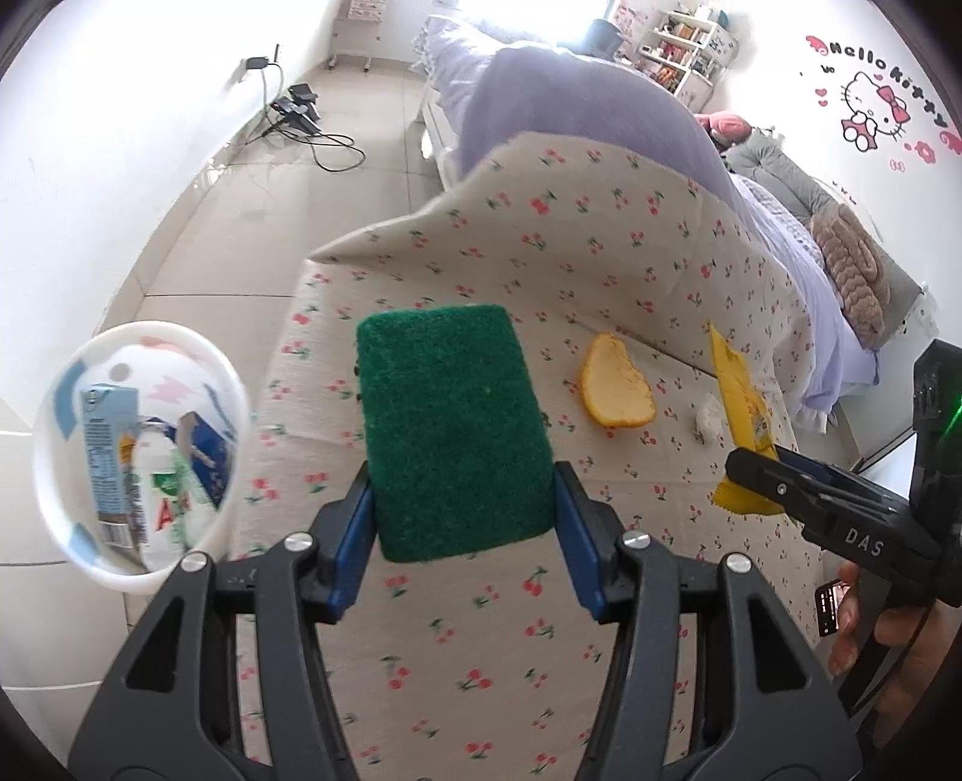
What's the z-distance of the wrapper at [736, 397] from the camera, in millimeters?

about 167 mm

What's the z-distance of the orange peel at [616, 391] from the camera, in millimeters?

about 258 mm

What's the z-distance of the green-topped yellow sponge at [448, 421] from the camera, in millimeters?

about 111 mm

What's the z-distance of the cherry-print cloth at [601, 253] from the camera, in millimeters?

about 243 mm

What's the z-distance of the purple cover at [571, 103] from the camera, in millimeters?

about 211 mm

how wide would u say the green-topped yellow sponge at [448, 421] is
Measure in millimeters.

about 56 mm

